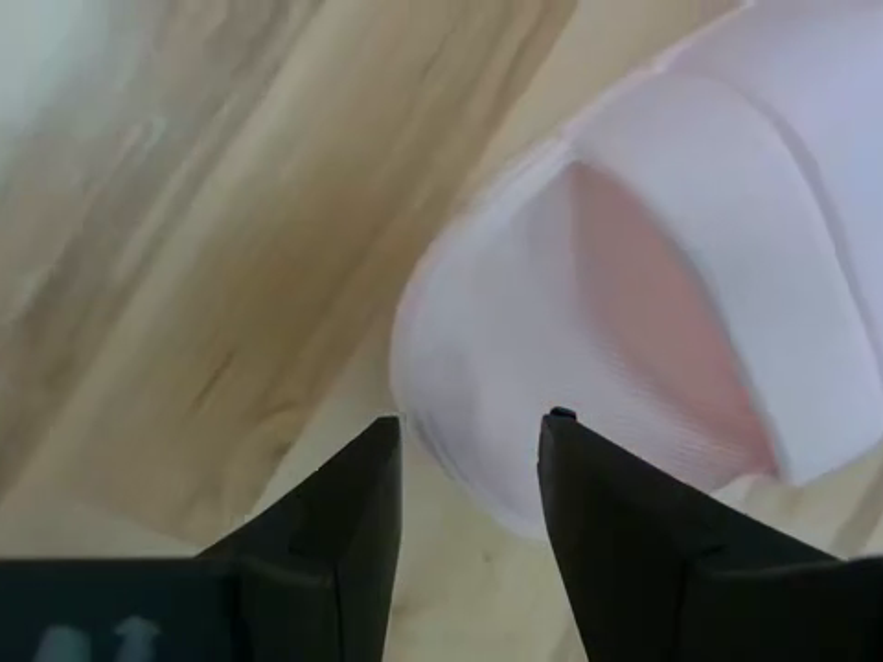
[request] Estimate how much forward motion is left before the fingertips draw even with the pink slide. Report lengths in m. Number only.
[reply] 0.021
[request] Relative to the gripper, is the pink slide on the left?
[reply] no
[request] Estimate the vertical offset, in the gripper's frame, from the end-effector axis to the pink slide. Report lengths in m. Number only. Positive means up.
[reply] 0.025
